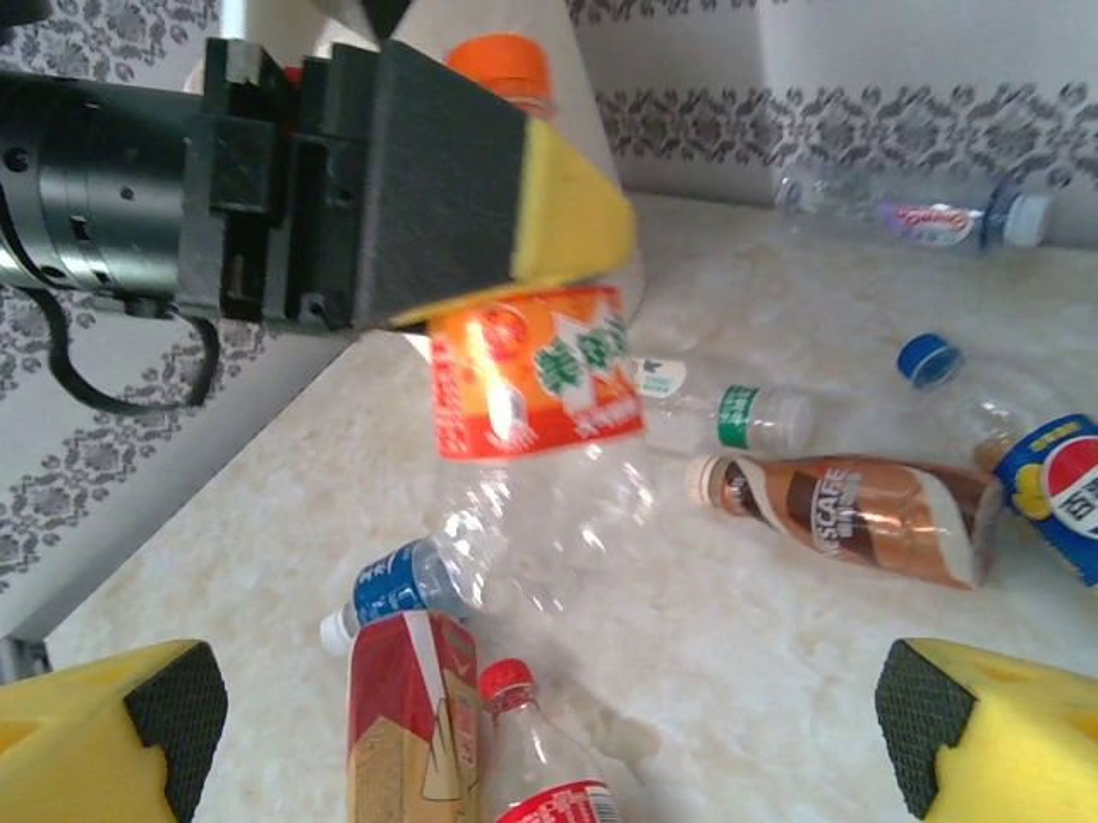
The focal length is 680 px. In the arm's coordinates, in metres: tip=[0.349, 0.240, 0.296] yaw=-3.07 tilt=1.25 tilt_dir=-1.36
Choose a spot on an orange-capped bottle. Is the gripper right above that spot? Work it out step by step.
Orange-capped bottle: pixel (532, 393)
Going straight down, the gripper lands: below the picture
Gap right in the picture ≈ -0.014 m
Gap up in the picture ≈ 0.083 m
Picture right, in the arm's axes = (cos(yaw), sin(yaw)) = (cos(-3.07), sin(-3.07)) = (-0.997, -0.072)
Picture up, in the arm's axes = (-sin(yaw), cos(yaw)) = (0.072, -0.997)
Move = gap right * picture right + gap up * picture up = -0.014 * (-0.997, -0.072) + 0.083 * (0.072, -0.997) = (0.020, -0.082) m
Target = tip + move = (0.349, 0.240) + (0.020, -0.082) = (0.369, 0.158) m
Distance to move = sqrt(0.020^2 + (-0.082)^2) = 0.084 m
Lined up (within 0.02 m)? 0.084 >= 0.02, so no
